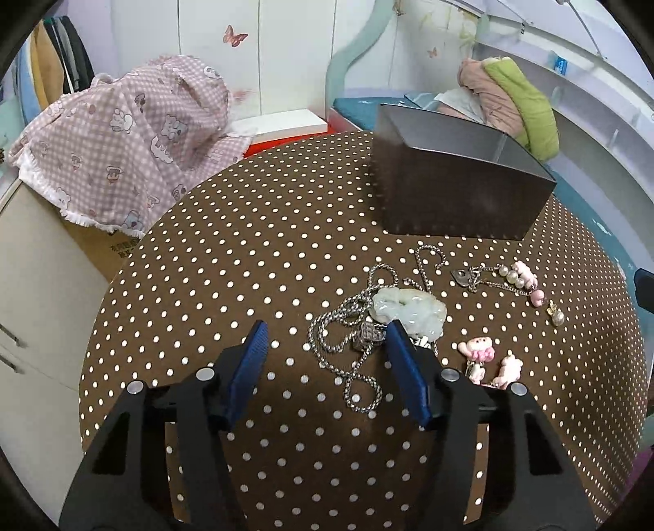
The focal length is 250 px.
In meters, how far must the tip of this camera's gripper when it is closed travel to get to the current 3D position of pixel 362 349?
0.022

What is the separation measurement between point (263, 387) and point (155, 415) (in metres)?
0.061

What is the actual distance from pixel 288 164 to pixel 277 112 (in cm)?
123.5

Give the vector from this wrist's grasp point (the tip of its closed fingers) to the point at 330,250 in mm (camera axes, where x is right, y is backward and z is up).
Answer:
(3, -33, 43)

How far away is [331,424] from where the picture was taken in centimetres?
9.8

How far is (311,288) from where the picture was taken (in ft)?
0.478

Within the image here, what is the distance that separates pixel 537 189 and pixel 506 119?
46.19 inches

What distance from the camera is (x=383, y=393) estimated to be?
10.8 cm

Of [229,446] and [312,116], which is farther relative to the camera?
[312,116]

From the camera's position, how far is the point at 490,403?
60 millimetres

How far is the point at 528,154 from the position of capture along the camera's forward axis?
0.158 m

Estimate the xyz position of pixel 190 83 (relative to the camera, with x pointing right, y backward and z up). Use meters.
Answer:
(-0.514, -0.659, 0.676)

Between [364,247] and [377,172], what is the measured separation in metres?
0.073

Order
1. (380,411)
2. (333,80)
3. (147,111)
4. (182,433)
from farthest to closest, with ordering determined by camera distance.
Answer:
(333,80), (147,111), (380,411), (182,433)

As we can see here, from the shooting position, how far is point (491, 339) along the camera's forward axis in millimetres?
122

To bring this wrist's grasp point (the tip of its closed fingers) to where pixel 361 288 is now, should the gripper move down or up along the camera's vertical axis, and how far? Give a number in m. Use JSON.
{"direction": "up", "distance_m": 0.020}

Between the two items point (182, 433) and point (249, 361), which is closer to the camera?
point (182, 433)

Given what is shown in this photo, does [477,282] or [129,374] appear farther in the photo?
[477,282]

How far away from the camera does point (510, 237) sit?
17.7 centimetres

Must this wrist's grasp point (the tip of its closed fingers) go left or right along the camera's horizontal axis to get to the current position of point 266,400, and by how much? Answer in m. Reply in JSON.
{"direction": "left", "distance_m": 0.029}

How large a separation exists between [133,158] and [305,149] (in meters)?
0.514

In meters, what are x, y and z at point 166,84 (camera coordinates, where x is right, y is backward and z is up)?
(-0.502, -0.509, 0.557)

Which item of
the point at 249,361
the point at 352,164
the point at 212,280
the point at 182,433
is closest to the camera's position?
the point at 182,433

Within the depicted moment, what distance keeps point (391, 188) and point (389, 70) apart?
156.8 centimetres

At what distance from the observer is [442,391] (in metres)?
0.070

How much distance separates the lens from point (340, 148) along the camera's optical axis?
25.6 centimetres

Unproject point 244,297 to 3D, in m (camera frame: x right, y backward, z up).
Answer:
(-0.048, -0.139, -0.020)
